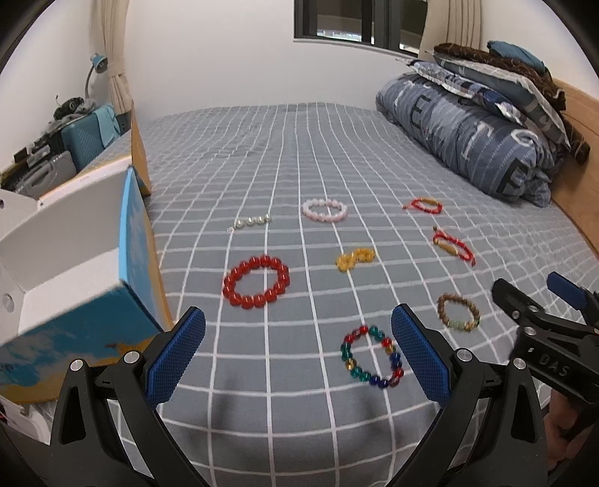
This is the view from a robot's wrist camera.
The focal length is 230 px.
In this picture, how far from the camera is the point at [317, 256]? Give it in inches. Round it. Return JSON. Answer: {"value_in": 12}
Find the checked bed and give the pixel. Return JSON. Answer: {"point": [300, 157]}
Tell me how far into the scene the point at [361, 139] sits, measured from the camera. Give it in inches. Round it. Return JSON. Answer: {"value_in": 31}
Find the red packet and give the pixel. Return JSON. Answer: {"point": null}
